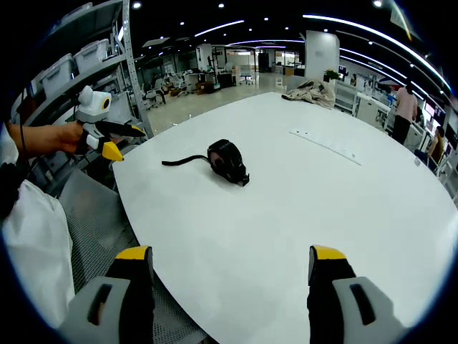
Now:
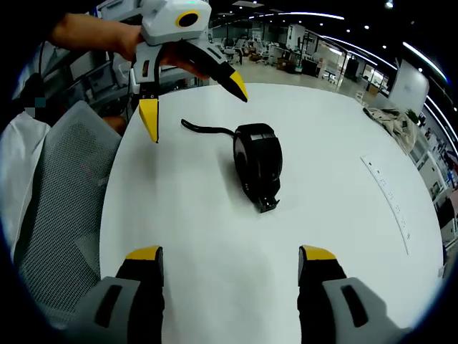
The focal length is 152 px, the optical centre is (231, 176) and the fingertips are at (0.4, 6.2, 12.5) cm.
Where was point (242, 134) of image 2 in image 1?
[214, 149]
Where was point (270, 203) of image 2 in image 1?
[244, 178]
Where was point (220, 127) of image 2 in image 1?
[191, 156]
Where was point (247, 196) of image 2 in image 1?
[231, 181]
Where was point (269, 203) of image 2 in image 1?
[244, 178]
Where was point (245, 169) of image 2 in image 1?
[223, 167]
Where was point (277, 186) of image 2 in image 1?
[243, 168]
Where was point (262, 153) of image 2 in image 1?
[229, 153]
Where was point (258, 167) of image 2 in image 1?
[231, 161]
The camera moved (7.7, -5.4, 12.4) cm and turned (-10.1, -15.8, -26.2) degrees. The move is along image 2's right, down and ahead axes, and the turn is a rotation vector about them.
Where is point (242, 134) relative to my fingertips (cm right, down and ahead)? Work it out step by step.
Same point in image 1: (214, 149)
Lens distortion: small
With the camera's turn undone = (214, 149) rotated by (10.1, 15.8, 26.2) degrees = (276, 125)
Shift in x = 276 - 242 = 34 px
Pixels from centre = 276 - 231 = 45 px
Depth = (focal length · move right - pixels from centre · move ahead) / shift = (152 · 7.7 - 45 · 12.4) / 34 = (1170.4 - 558) / 34 = 612.4 / 34 = 18.0 cm
Right of the camera ≈ 1.4 cm
Down from the camera ≈ -5.2 cm
Offset = (right, down, depth) - fingertips = (1.4, -5.2, 18.0) - (0.4, 6.2, 12.5) = (1.0, -11.4, 5.5) cm
Between the fingers? no
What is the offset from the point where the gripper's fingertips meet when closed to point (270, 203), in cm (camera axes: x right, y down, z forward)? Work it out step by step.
Same point in image 1: (244, 178)
Lens distortion: small
With the camera's turn undone = (244, 178) rotated by (10.1, 15.8, 26.2) degrees = (291, 167)
Shift in y = 167 - 203 = -36 px
Pixels from centre = 167 - 176 = -9 px
Depth = (focal length · move down - pixels from centre · move ahead) / shift = (152 · (-5.4) - (-9) · 12.4) / (-36) = (-820.8 - (-111.6)) / (-36) = -709.2 / (-36) = 19.7 cm
Right of the camera = (x - centre x) · depth / focal length = (270 - 231) · 19.7 / 152 = 5.1 cm
Down from the camera = (y - centre y) · depth / focal length = (203 - 176) · 19.7 / 152 = 3.5 cm
Offset = (right, down, depth) - fingertips = (5.1, 3.5, 19.7) - (0.4, 6.2, 12.5) = (4.7, -2.7, 7.2) cm
Between the fingers? no
